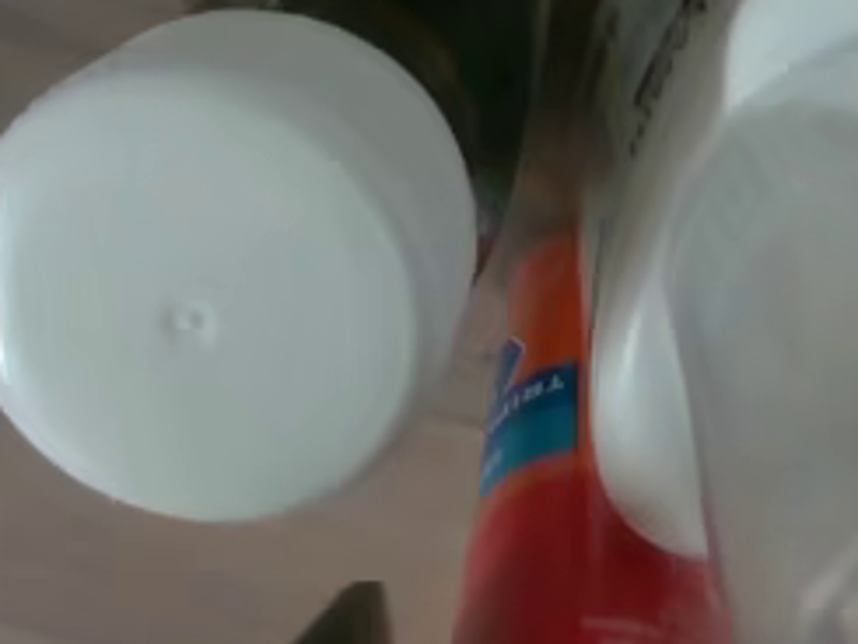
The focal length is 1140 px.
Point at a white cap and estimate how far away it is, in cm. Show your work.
Position in the image: (218, 229)
Edges: (37, 447), (409, 75)
Size in the image = √((409 - 37)² + (447 - 75)²) = 526 px
Physical size ≈ 3.2 cm
Distance from the camera = focal length × physical size / size in the image = 1140 × 3.2 / 526 = 6.9 cm
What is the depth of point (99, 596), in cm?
21.2
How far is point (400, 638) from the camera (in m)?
0.215
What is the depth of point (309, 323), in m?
0.067
